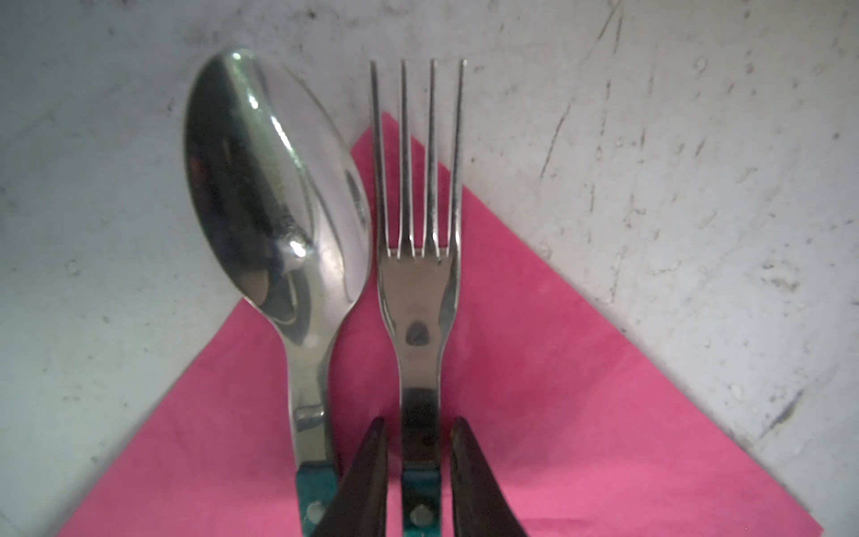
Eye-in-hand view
Input: Which direction of camera yaw, right or left, would take the spoon at <274, 195> farther from the middle of the image?
Output: right
Input: A scanner reads this picture one horizontal line at a time, beginning with the top line. Which of the fork at <420, 288> or the spoon at <274, 195> does it reach first?
Output: the spoon
